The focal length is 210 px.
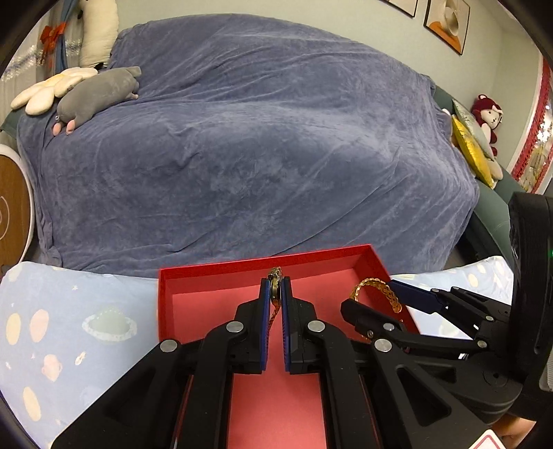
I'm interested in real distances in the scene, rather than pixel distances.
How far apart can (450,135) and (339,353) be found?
1.573m

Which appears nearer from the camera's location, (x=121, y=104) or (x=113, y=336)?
(x=113, y=336)

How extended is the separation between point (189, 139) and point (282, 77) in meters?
0.538

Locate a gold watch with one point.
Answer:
(275, 283)

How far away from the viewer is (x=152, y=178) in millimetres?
561

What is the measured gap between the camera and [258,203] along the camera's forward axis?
655 mm

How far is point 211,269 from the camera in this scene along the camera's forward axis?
0.198 metres

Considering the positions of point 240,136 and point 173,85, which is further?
point 173,85

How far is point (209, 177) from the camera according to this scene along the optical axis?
1.933 feet

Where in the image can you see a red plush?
(487,117)

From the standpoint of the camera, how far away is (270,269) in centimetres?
22.3

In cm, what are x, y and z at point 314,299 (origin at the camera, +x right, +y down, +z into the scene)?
(4.2, 7.8, 23.8)

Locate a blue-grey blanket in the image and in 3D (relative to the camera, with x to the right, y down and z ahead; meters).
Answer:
(259, 138), at (-0.051, -0.267, 0.567)

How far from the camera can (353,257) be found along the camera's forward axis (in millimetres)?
259

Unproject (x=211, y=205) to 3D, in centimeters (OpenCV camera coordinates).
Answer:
(-20.5, -8.3, 64.1)

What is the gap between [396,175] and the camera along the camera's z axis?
0.674m

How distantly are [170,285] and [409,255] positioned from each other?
91.3 cm

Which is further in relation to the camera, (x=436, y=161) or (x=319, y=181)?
(x=436, y=161)

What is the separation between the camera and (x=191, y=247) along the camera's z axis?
701 mm

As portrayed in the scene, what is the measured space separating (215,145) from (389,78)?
3.624ft

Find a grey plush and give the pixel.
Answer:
(100,93)

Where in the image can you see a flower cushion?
[51,89]

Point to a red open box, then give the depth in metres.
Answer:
[207, 273], 0.200 metres
